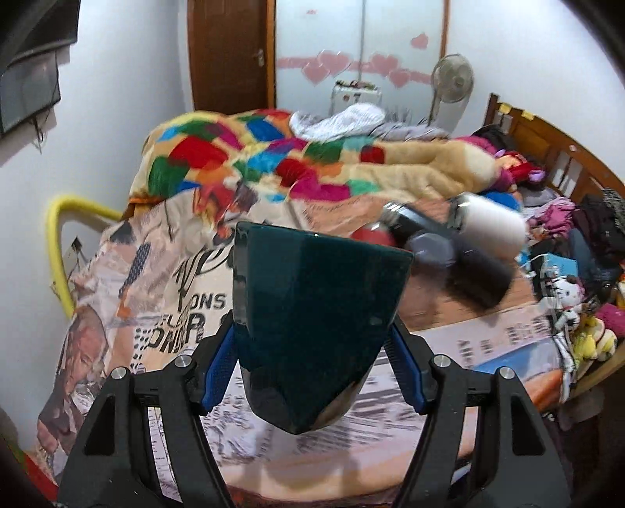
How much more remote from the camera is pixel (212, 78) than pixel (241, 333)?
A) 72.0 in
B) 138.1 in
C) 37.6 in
A

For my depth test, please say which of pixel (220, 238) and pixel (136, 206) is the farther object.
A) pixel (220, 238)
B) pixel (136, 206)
B

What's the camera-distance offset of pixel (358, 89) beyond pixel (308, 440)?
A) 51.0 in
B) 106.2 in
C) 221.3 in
A

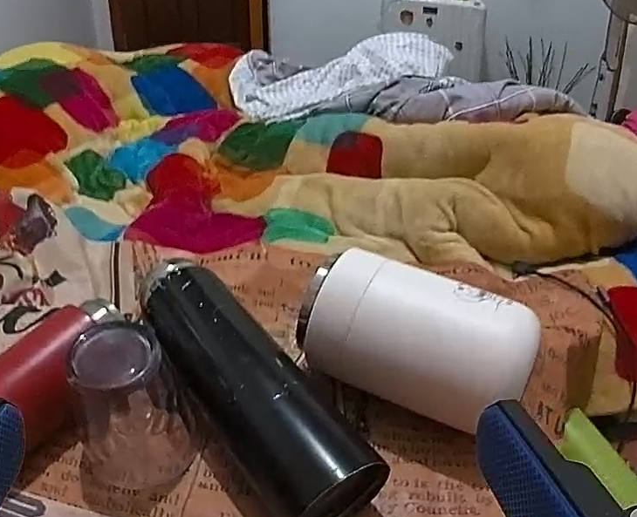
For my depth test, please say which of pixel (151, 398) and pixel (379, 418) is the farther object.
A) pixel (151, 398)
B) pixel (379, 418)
B

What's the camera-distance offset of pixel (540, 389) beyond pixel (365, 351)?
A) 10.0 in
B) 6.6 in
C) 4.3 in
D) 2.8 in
D

